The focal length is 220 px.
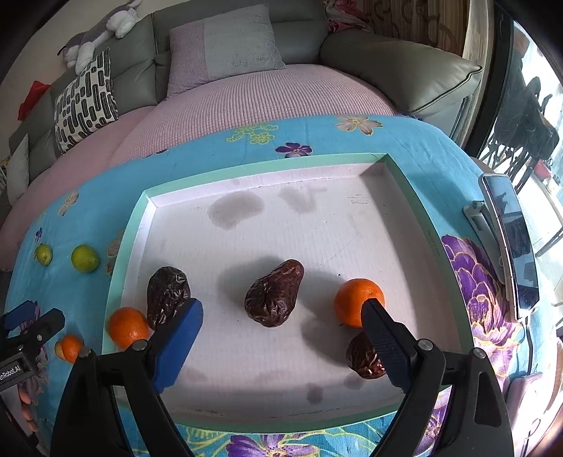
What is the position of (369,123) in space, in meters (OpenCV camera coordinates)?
(0.150, -0.200, 0.303)

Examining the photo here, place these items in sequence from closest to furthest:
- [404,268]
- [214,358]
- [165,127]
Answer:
[214,358], [404,268], [165,127]

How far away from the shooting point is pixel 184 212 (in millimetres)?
229

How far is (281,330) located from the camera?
0.153 meters

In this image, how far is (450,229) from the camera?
18.0 cm

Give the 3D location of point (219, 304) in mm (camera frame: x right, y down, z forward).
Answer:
(-51, 52, 169)

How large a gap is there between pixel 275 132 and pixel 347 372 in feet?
1.046

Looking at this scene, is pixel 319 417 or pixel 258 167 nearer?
pixel 319 417

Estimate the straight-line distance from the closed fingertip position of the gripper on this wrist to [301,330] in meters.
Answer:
0.040

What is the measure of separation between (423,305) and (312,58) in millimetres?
932

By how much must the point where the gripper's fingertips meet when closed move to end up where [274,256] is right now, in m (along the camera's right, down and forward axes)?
(-0.006, -0.024, 0.059)

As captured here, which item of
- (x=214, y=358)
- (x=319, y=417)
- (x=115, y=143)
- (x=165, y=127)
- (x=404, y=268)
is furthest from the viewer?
(x=115, y=143)

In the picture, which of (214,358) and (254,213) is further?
(254,213)

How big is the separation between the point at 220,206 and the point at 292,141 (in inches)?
5.71

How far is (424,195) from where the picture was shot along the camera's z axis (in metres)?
0.208

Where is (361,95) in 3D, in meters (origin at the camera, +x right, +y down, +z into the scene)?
(0.185, -0.333, 0.382)

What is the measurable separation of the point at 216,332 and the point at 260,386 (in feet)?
0.182

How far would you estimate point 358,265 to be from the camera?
175mm

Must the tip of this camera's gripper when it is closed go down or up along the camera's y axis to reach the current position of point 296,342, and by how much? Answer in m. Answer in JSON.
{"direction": "down", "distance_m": 0.038}

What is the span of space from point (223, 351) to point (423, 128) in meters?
0.460

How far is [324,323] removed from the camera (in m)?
0.153

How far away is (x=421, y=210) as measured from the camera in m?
0.171

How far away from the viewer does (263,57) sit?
499 mm

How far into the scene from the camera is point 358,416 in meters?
0.110

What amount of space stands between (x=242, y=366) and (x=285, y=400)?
4.2 cm

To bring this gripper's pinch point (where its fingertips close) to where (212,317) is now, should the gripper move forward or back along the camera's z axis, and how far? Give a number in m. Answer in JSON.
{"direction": "forward", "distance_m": 0.034}

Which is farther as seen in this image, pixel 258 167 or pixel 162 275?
pixel 258 167
